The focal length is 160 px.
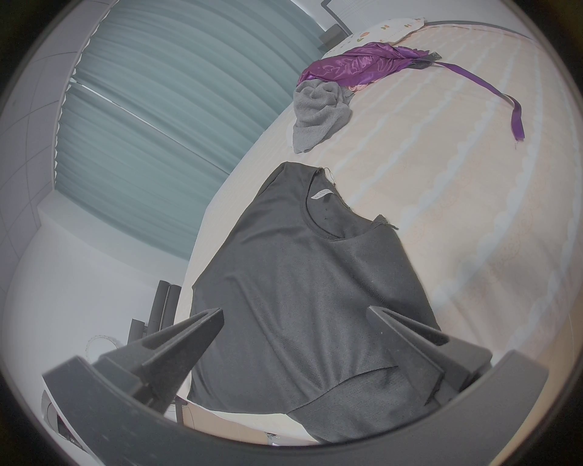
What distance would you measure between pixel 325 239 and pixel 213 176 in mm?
1681

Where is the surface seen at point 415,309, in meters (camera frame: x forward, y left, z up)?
(0.095, -0.097, -0.060)

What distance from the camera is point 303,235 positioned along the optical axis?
237 millimetres

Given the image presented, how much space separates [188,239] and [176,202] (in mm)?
634

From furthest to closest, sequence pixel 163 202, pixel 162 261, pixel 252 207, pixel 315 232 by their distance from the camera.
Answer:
pixel 162 261, pixel 163 202, pixel 252 207, pixel 315 232

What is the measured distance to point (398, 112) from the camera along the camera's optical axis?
7.80 inches

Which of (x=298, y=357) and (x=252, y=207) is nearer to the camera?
(x=298, y=357)

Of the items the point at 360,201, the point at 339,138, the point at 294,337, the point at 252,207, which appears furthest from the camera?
the point at 252,207

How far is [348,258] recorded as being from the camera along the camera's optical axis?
16.2cm

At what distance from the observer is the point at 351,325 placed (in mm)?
130

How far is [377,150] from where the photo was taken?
205mm

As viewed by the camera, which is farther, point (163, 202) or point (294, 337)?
point (163, 202)

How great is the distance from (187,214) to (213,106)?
1289 mm

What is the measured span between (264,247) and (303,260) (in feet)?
0.357

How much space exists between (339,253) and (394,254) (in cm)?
6.3

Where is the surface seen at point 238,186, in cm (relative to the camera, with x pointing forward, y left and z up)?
(75.3, 26.6, 23.3)

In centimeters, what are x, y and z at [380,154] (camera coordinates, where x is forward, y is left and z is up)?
(19.7, -13.1, 11.4)

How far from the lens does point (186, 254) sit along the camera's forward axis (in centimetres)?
222.1

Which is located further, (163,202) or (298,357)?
(163,202)

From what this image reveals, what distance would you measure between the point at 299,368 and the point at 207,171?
177.7 centimetres

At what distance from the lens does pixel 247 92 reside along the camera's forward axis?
1060 millimetres

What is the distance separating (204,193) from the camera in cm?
161.9

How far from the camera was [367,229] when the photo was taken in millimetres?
160
